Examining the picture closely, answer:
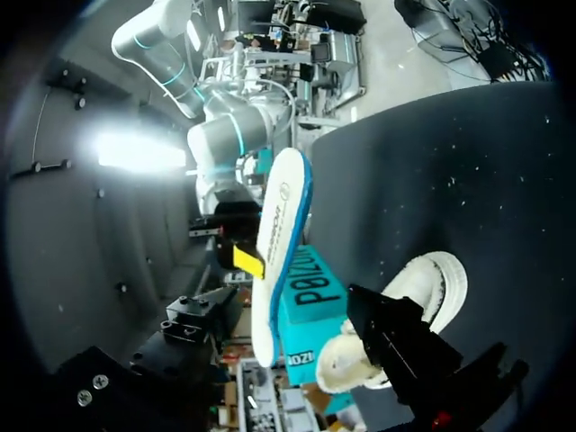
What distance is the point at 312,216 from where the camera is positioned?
27.52 inches

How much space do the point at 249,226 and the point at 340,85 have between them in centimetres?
206.1

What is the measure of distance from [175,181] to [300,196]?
506.5 cm

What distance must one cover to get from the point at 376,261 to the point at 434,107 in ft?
0.853

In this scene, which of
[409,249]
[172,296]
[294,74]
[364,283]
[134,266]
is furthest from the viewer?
[172,296]

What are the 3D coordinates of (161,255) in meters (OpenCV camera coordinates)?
(-2.875, 0.737, 3.380)

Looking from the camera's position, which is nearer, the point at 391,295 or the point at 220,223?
the point at 391,295

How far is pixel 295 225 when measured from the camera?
111mm

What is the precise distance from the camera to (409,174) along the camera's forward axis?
0.715ft

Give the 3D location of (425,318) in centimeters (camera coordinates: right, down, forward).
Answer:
(12.4, 9.1, 13.1)

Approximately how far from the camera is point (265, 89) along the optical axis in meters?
3.080

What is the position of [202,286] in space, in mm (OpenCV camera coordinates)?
(-2243, 1603, 4096)

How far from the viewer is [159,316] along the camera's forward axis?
2.776 meters

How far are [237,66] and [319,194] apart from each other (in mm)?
1529

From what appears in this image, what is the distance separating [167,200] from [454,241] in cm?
477.6

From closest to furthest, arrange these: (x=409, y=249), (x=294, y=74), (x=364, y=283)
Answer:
(x=409, y=249)
(x=364, y=283)
(x=294, y=74)

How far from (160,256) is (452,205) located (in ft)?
14.676

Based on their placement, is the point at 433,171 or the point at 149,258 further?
the point at 149,258

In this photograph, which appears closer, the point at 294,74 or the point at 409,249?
the point at 409,249

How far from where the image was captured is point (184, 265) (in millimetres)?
4363

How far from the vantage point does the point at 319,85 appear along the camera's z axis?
1.810m

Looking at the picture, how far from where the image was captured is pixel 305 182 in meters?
0.102

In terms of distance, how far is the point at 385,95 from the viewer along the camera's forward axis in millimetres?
1099
